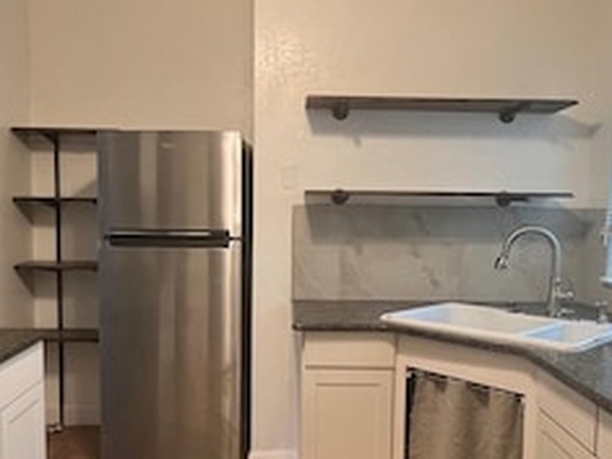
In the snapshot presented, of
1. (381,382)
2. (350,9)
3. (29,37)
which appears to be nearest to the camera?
(381,382)

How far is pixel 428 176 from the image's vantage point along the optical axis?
3.17 m

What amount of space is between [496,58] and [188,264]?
1775 mm

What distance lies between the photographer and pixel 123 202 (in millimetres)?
3195

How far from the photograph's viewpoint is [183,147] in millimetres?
3175

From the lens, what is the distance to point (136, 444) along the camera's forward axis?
3247 millimetres

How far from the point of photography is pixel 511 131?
317 cm

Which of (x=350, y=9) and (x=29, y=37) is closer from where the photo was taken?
(x=350, y=9)

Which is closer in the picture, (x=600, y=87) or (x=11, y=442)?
(x=11, y=442)

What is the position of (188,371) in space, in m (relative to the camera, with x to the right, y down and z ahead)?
(-0.59, 0.72, 3.24)

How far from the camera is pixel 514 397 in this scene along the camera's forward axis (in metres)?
2.24

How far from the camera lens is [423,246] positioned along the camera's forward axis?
320 cm

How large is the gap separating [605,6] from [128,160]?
233 cm

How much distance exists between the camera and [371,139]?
125 inches

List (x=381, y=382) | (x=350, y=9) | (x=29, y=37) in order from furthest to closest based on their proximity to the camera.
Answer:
(x=29, y=37)
(x=350, y=9)
(x=381, y=382)

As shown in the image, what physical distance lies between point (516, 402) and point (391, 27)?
1820 millimetres

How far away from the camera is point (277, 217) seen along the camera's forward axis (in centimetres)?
318

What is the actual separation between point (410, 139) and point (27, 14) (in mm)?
2285

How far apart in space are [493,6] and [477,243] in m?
1.12

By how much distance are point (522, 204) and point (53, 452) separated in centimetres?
280

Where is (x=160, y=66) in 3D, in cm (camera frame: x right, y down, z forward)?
(-83, -92, 381)

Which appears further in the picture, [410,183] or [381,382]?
[410,183]

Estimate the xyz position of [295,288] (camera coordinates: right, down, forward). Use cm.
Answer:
(-5, 30, 320)
